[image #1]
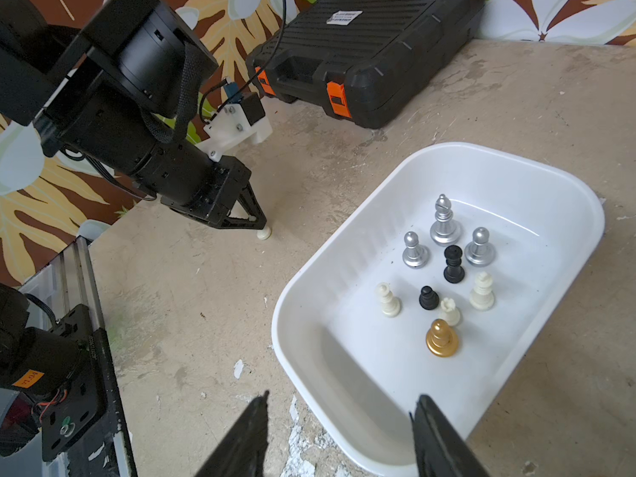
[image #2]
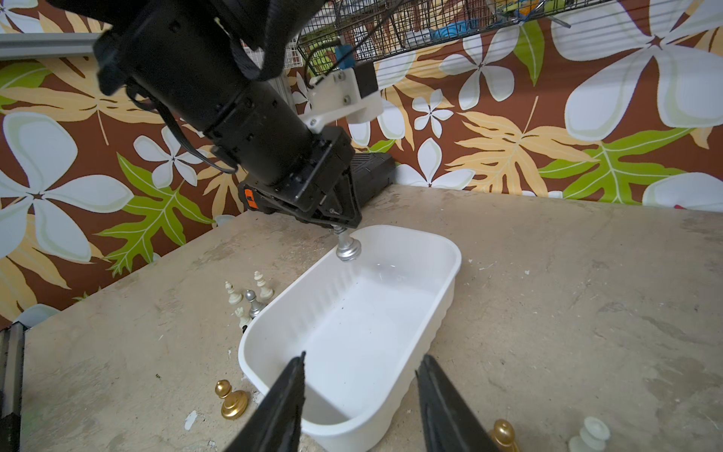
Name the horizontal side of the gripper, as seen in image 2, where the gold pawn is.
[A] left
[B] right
A
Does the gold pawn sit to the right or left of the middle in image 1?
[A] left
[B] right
B
